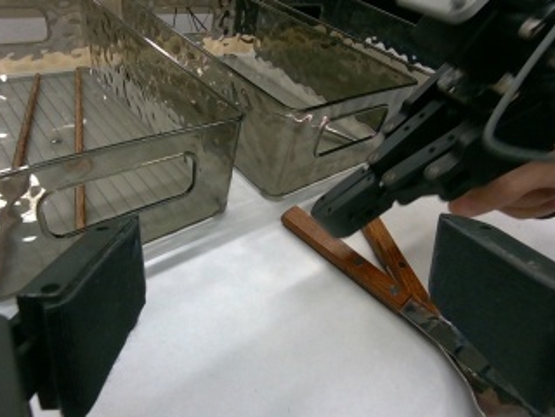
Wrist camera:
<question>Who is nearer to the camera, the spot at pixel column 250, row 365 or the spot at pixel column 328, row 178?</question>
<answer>the spot at pixel column 250, row 365</answer>
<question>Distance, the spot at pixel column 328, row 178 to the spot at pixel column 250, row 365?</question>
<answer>about 0.183m</answer>
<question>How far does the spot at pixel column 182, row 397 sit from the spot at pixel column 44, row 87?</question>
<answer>about 0.318m</answer>
